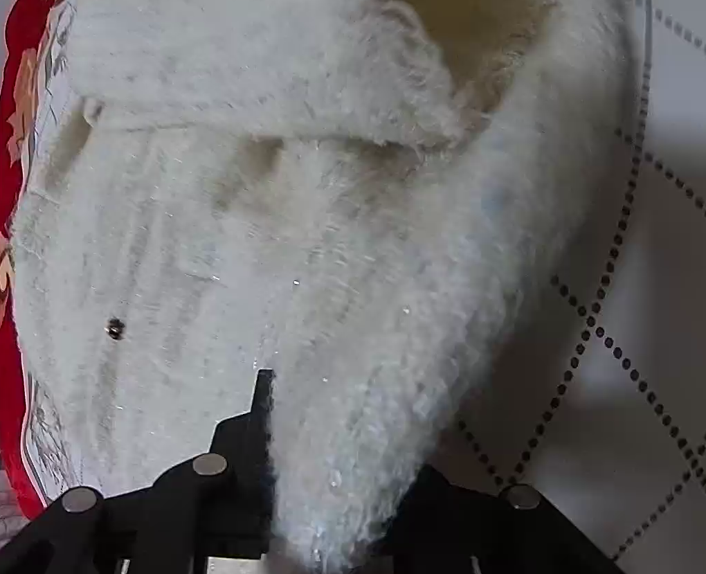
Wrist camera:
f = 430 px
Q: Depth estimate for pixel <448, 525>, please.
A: 0.074 m
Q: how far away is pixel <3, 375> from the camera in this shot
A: 0.459 m
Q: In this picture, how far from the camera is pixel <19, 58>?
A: 0.560 m
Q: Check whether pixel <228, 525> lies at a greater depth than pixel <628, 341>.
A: No
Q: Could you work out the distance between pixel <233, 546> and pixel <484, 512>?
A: 0.052 m
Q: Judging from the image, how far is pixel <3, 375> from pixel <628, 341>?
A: 0.699 m
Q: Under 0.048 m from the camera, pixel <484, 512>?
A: No
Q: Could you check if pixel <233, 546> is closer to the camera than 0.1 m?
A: Yes
